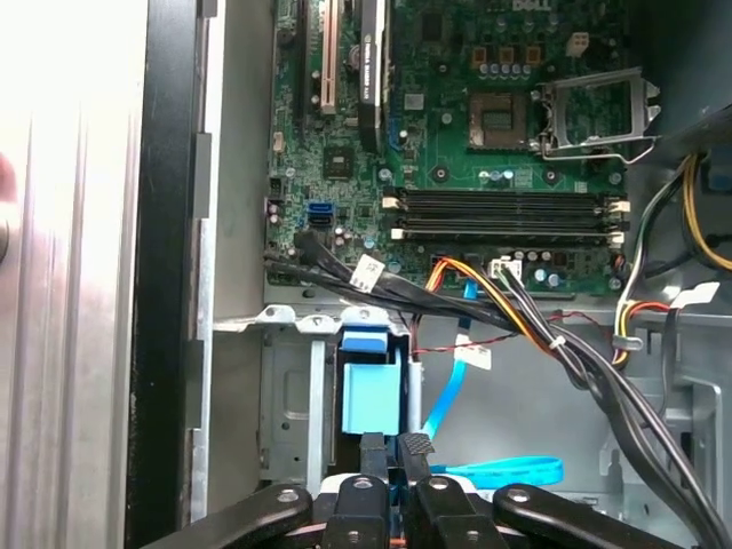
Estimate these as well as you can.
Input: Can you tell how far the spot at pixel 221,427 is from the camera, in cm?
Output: 24.1cm
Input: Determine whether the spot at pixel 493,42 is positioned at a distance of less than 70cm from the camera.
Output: yes
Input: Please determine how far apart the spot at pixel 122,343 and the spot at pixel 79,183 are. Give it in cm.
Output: 12.8cm
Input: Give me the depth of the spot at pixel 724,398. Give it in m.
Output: 0.211m
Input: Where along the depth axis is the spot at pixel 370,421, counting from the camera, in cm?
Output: 17.0cm
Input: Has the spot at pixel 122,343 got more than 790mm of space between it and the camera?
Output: no
